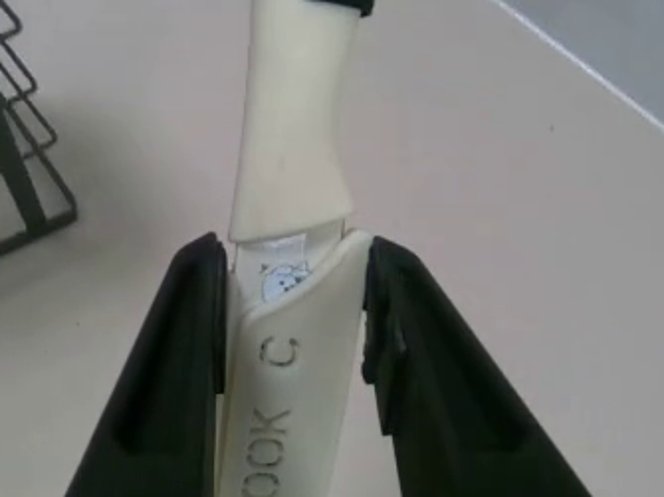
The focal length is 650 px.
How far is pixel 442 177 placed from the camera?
371mm

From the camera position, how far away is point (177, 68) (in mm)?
373

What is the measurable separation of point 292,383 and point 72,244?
22.1cm

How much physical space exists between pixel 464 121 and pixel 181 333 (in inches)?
13.02

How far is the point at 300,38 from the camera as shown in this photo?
10.3 cm

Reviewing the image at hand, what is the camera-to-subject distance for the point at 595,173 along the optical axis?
397 mm

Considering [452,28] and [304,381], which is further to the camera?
[452,28]

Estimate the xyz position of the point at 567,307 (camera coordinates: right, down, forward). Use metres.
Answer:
(0.117, 0.031, 0.344)

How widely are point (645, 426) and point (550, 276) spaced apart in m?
0.083

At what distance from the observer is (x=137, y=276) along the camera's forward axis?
0.986 feet

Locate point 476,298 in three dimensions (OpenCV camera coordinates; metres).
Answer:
(0.071, 0.025, 0.335)

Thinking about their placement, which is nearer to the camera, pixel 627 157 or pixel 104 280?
pixel 104 280

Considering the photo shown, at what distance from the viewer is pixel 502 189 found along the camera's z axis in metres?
0.375

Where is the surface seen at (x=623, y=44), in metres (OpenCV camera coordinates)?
(0.191, -0.135, 0.463)

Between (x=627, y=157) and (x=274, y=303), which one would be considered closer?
(x=274, y=303)

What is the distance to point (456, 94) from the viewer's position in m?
0.407

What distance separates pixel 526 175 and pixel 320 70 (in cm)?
30.0

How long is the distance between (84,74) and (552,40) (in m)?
0.301

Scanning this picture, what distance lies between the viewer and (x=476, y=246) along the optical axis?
351 mm

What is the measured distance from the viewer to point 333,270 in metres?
0.113

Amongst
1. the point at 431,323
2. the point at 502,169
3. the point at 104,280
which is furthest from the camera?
the point at 502,169

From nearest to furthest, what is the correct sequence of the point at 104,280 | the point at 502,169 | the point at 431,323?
the point at 431,323 → the point at 104,280 → the point at 502,169

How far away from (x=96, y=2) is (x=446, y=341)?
36.9 cm
